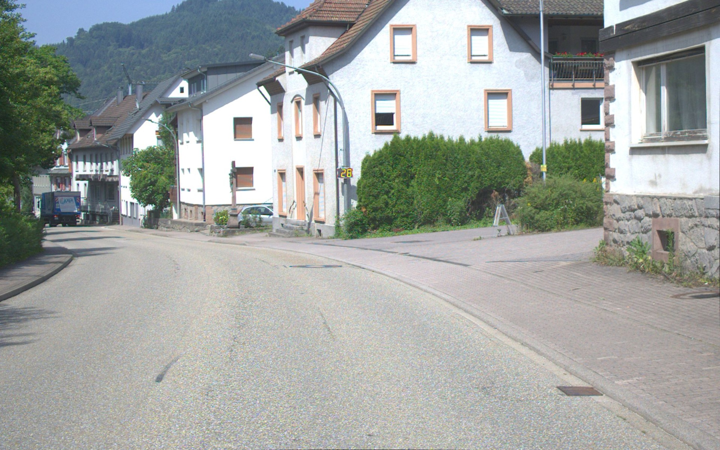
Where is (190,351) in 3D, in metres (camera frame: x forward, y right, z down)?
(12.91, -1.68, 1.31)

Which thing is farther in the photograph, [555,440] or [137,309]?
[137,309]

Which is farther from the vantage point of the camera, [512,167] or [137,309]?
[512,167]

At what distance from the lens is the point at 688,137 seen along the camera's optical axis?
765 inches

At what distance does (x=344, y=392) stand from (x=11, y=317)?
9.29 meters

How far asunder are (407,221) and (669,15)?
29.4 metres

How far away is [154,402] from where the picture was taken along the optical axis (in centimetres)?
973

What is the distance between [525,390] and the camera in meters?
10.5

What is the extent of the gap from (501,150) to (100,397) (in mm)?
40249

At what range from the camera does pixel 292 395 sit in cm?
1013

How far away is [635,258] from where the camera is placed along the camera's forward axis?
2123cm

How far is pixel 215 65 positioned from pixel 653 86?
194 feet

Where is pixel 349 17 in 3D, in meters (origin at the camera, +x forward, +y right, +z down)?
(56.08, -0.37, -8.81)

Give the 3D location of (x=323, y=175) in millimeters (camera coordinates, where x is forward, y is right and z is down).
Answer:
(55991, -1496, -1961)

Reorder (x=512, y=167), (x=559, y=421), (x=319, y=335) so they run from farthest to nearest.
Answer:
(x=512, y=167) > (x=319, y=335) > (x=559, y=421)

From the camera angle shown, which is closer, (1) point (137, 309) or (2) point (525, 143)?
(1) point (137, 309)

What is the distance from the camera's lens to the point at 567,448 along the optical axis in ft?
26.6

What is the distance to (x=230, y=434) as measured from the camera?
8.51 metres

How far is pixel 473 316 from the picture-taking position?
55.8ft

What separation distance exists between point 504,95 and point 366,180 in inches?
282

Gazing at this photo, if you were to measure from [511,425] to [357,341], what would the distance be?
5.21m

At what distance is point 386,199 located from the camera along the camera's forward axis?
48210 millimetres

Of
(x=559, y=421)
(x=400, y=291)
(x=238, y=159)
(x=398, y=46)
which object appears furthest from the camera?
(x=238, y=159)
